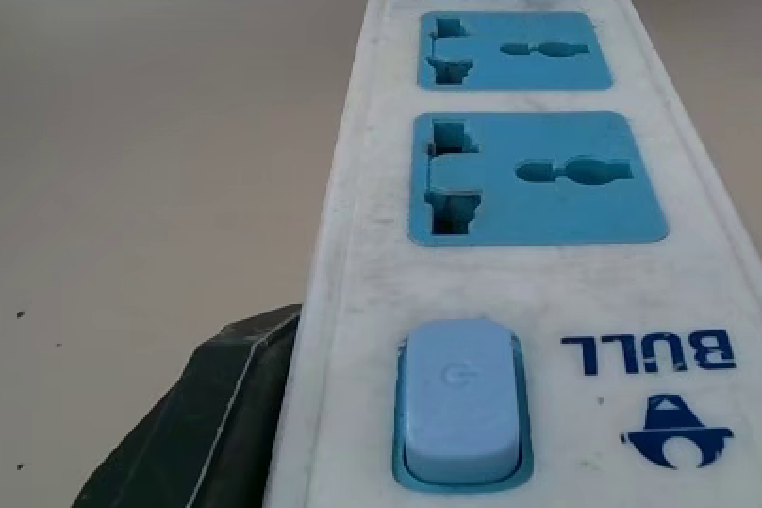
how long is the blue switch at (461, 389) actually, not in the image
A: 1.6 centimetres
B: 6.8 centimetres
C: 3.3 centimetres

A

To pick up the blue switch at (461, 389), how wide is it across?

1.1 centimetres.

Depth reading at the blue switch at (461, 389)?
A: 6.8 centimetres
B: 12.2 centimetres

A

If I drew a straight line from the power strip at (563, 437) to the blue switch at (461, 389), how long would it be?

1.0 centimetres.

